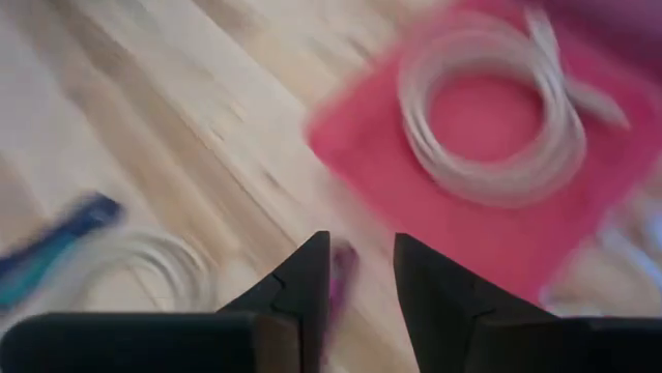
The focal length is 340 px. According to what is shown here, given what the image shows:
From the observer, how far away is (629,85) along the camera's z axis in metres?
0.273

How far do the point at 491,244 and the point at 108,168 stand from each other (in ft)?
1.189

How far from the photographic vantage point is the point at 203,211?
30.7 cm

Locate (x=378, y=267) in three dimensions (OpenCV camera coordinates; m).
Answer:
(0.039, 0.066, 0.272)

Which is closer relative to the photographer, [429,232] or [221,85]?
[429,232]

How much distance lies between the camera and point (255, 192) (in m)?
0.306

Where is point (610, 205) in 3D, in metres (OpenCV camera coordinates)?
(0.209, 0.014, 0.248)

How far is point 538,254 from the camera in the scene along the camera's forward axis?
0.255 m

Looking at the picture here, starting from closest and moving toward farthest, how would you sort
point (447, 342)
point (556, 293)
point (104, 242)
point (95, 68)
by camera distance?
point (447, 342), point (556, 293), point (104, 242), point (95, 68)

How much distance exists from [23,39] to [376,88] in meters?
0.436

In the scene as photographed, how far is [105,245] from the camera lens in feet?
1.016

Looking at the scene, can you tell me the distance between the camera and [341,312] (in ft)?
0.869

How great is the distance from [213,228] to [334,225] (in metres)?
0.108

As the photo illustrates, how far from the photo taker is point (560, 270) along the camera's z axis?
0.793 feet

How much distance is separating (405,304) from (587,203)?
0.790ft

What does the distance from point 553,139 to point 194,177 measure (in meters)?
0.311

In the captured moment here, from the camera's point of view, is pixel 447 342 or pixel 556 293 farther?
pixel 556 293

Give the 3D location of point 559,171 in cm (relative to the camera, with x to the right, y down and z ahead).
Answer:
(18.0, -1.2, 26.2)

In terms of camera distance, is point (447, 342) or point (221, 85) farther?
point (221, 85)

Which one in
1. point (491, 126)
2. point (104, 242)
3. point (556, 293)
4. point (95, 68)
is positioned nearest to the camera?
point (556, 293)

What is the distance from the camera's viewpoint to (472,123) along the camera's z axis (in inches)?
11.50

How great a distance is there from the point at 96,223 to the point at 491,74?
15.28 inches

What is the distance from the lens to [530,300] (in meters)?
0.241
